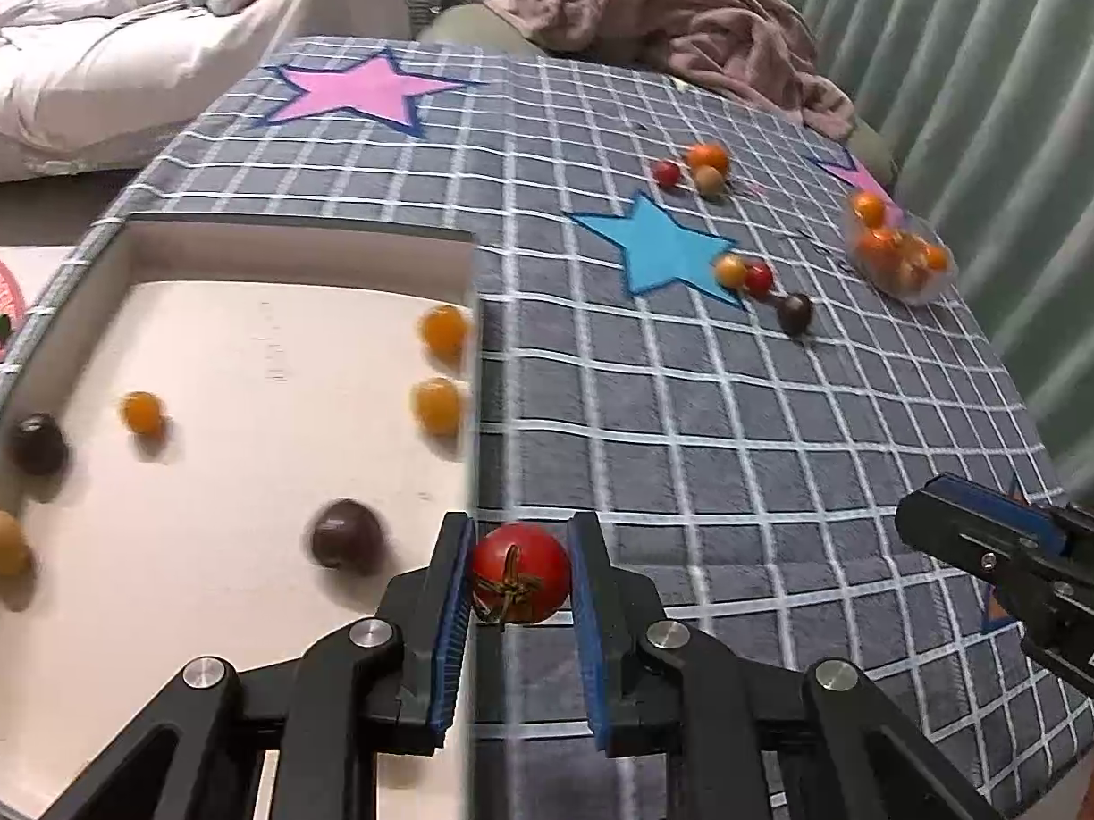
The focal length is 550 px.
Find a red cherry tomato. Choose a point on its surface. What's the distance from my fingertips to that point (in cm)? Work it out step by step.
Where the fingertips would meet: at (520, 531), depth ≈ 13.1 cm
Red cherry tomato: at (517, 564), depth ≈ 10.6 cm
Ahead = object depth - fingertip depth = 10.6 - 13.1 = -2.5 cm
Right of the fingertips ≈ -0.1 cm
Down from the fingertips ≈ 0.1 cm
Total distance = √(ahead² + right² + down²) = √((-2.5)² + (-0.1)² + 0.1²) = 2.5 cm
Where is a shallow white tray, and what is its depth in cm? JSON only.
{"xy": [274, 338], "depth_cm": 24.7}
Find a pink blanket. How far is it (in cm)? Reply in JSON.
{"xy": [612, 0], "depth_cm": 79.8}
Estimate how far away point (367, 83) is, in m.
0.469
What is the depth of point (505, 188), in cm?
37.3
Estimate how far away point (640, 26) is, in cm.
85.8
